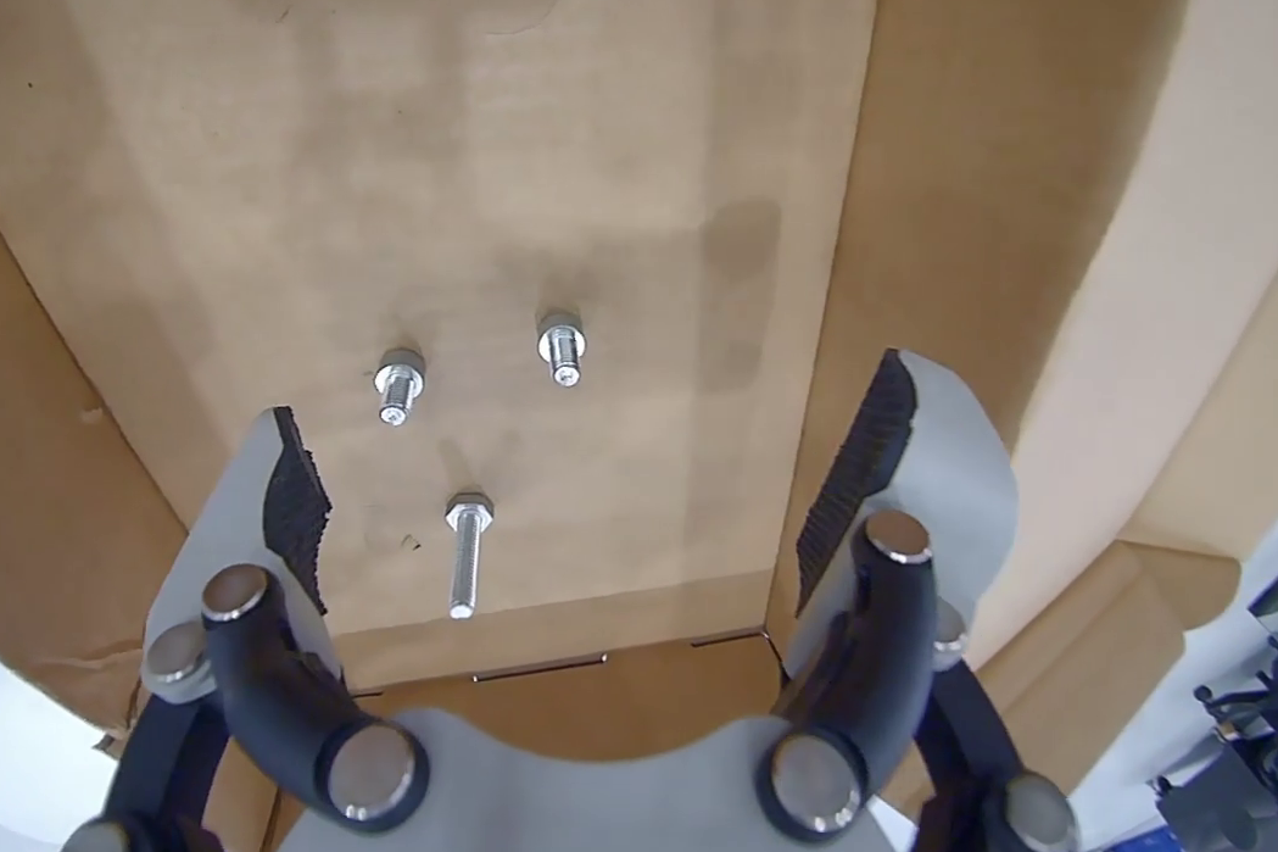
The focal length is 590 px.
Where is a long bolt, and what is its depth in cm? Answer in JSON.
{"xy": [466, 553], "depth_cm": 17.7}
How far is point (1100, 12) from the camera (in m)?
0.082
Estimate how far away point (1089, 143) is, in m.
0.088
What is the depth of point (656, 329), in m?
0.162
